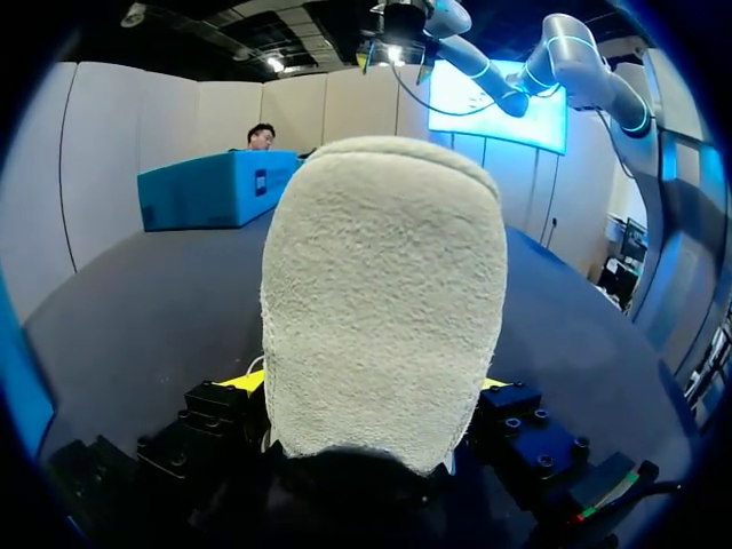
What's the distance to the surface at [315, 119] from the camera position (centimeters)? Reply in plain English.
The camera sees the surface at [315, 119] at a depth of 208.3 cm.
Find which of the surface at [391, 211] and the surface at [222, 339] lies farther from the camera. Reply in plain English.
For the surface at [391, 211] versus the surface at [222, 339], the deeper object is the surface at [222, 339].
How much is the distance from the surface at [399, 118] to the surface at [315, 119] (centimeters)? Reply in plain English.
Taking depth into account, the surface at [399, 118] and the surface at [315, 119] are 88.8 cm apart.
From the camera's point of view, is the surface at [486, 340] more than 11 cm away?
no
Check which of the surface at [437, 350] and the surface at [311, 82] is farther from the camera. Reply in plain English.
Measured from the camera, the farther of the surface at [437, 350] and the surface at [311, 82] is the surface at [311, 82].
distance camera the surface at [399, 118]
I need it in centimeters. Reply in plain English.
In this image, the depth of the surface at [399, 118] is roughly 184.9 cm.
